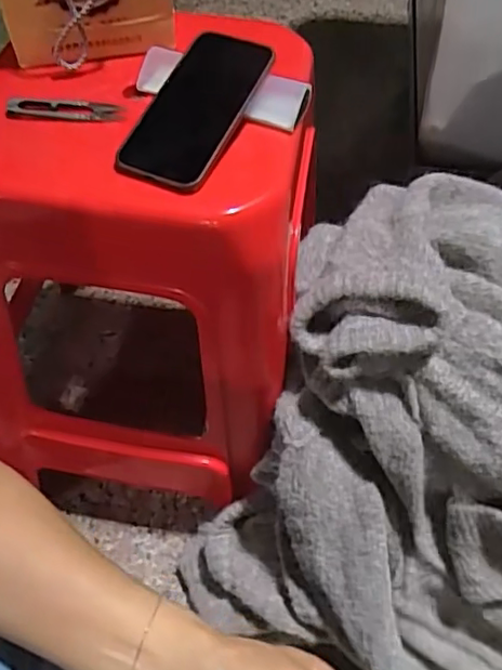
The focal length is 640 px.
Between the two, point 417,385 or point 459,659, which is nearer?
point 417,385

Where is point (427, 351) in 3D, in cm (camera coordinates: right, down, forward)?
(15.3, 1.3, 56.7)

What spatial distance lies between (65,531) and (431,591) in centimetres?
42.1

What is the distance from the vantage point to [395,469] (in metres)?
0.606

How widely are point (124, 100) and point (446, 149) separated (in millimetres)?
560

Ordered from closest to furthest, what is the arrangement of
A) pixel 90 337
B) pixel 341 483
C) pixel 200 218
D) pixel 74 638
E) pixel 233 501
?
1. pixel 74 638
2. pixel 200 218
3. pixel 341 483
4. pixel 233 501
5. pixel 90 337

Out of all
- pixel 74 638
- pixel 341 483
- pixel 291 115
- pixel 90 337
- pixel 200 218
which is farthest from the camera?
pixel 90 337

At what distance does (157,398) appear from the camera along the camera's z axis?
926 millimetres

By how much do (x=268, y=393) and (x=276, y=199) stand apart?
22.7cm

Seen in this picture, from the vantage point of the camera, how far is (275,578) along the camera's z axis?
0.708 m

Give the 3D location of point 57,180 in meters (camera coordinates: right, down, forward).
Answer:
(-0.152, -0.122, 0.489)

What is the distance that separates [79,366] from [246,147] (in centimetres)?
53.2

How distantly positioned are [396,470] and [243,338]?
7.35 inches

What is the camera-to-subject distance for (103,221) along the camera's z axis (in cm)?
47.5

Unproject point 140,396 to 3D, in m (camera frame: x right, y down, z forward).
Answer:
(-0.161, 0.088, 0.928)

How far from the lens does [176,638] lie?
35.9 cm

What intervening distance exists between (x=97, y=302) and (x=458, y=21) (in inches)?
25.85

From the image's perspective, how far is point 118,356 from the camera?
962mm

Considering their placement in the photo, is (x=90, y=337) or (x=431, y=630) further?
(x=90, y=337)

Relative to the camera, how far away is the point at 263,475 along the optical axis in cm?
69.8

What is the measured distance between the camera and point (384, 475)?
0.621m

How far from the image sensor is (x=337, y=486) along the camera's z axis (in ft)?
2.082

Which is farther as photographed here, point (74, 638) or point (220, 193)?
point (220, 193)
